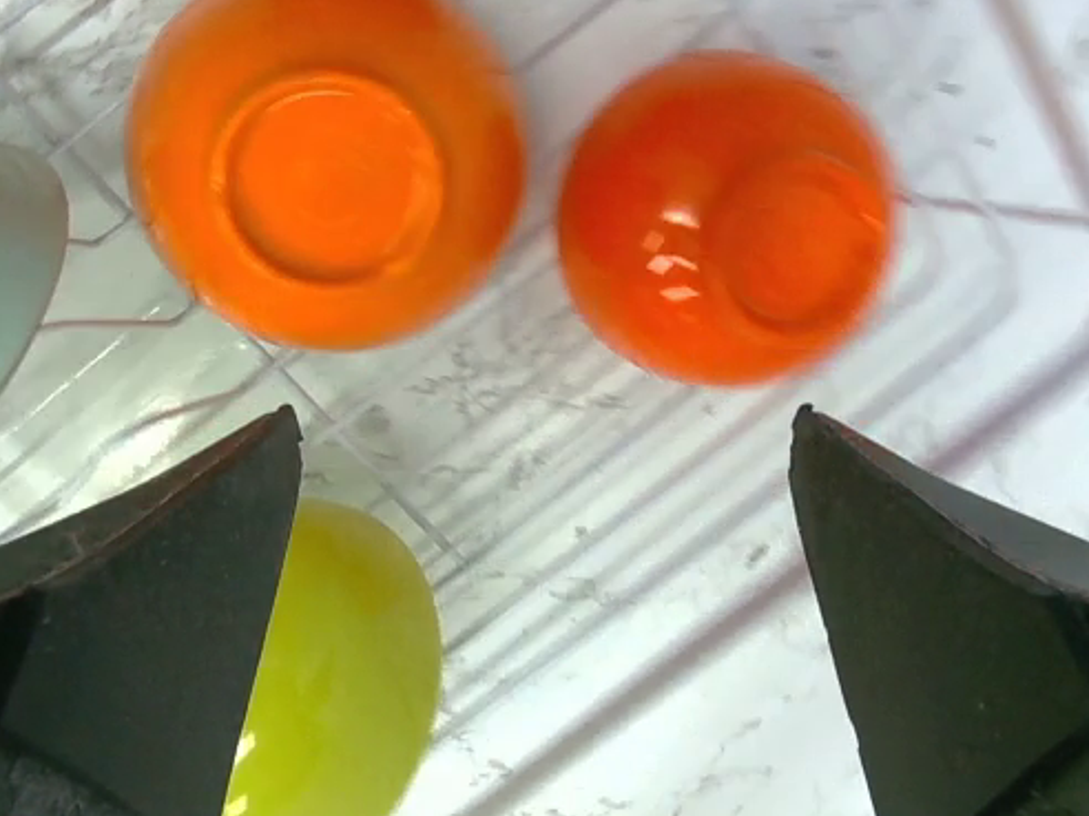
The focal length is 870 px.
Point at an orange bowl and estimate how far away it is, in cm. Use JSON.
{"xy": [324, 142], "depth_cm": 20.8}
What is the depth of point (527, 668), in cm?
36.2
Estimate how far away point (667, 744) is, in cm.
39.1
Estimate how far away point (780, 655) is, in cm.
39.0
